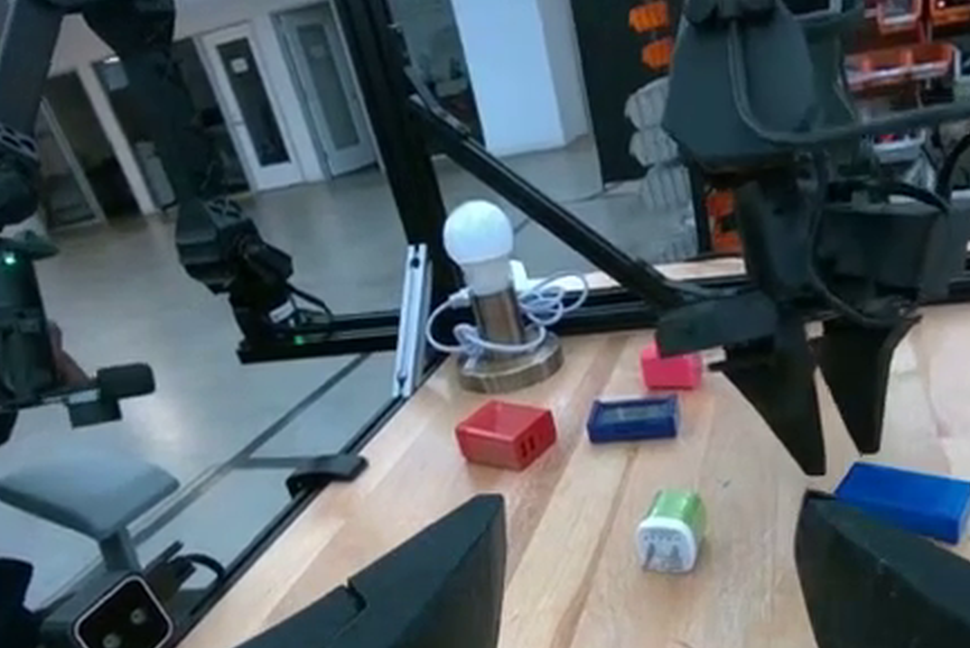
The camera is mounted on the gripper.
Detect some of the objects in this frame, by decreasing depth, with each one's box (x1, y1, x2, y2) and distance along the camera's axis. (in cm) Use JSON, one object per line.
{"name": "light bulb lamp", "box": [444, 200, 562, 392], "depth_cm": 58.5}
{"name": "blue box", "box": [587, 395, 679, 444], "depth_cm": 50.3}
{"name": "red box", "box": [455, 401, 556, 471], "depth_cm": 49.5}

